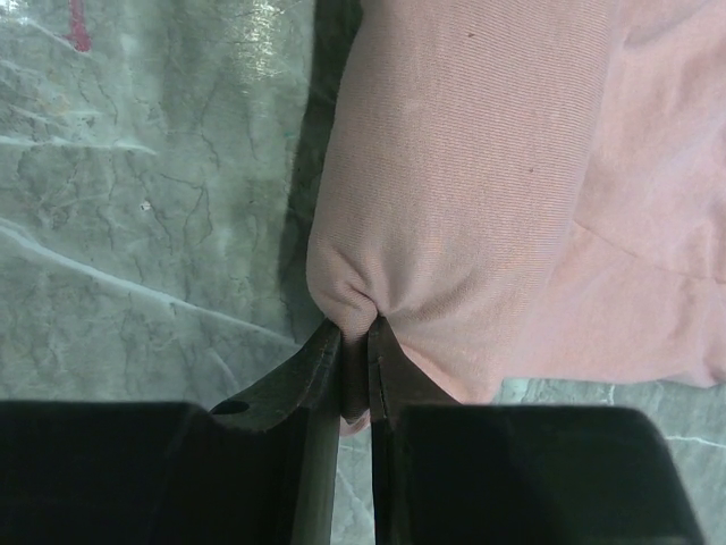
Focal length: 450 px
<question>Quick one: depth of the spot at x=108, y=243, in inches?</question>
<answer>4.9</answer>
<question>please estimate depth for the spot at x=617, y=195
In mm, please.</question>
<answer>182</answer>
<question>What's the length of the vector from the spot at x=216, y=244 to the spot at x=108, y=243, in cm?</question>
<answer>2.9</answer>
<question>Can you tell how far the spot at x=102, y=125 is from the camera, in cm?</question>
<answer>11.7</answer>
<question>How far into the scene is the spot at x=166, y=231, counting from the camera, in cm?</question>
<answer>13.0</answer>
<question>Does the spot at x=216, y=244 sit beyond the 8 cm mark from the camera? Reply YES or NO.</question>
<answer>YES</answer>
